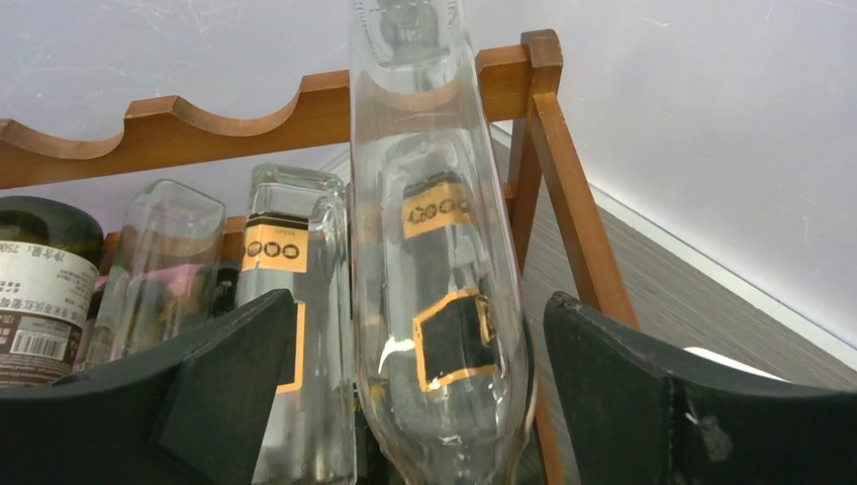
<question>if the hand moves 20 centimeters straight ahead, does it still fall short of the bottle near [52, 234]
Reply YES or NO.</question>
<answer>NO</answer>
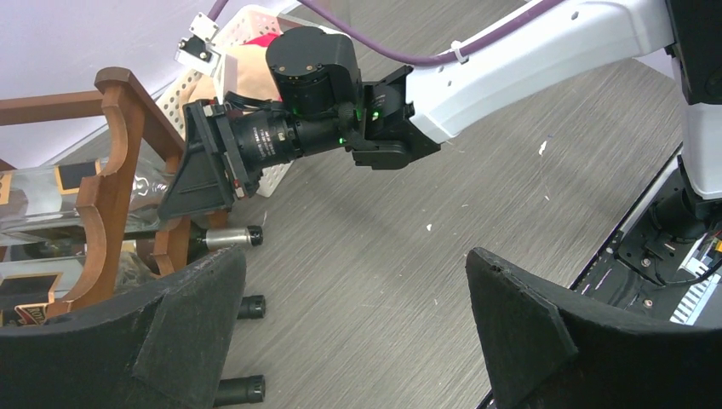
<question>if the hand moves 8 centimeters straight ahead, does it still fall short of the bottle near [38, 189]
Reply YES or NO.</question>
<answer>YES</answer>
